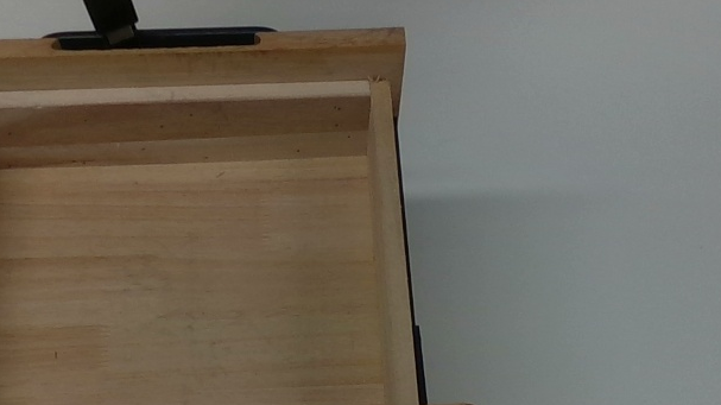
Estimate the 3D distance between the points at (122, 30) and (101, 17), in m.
0.032
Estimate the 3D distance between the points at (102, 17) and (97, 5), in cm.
2.1
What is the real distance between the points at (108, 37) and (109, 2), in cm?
5.5
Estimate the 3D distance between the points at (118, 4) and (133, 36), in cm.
5.3
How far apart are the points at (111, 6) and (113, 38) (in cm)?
4.4
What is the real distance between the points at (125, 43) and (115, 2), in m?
0.051
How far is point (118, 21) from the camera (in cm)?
65.5
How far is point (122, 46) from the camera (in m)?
0.685
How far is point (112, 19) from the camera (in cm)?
65.3
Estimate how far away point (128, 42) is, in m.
0.684
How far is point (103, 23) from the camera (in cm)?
65.0
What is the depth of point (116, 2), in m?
0.635
